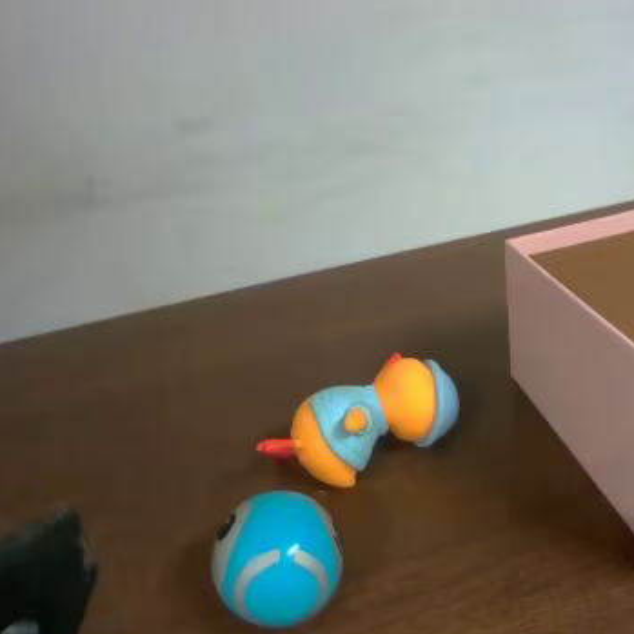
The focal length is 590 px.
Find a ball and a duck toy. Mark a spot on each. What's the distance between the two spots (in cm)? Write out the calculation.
Ball: pixel (277, 556), depth ≈ 24.8 cm
Duck toy: pixel (369, 418), depth ≈ 32.9 cm
Difference in the image plane ≈ 6.0 cm
Depth difference = 32.9 - 24.8 = 8.1 cm
Total distance = √(difference in the image plane² + depth difference²) = √(6.0² + 8.1²) = 10.1 cm
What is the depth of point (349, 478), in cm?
34.0
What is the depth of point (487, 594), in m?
0.274
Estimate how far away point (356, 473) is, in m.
0.358
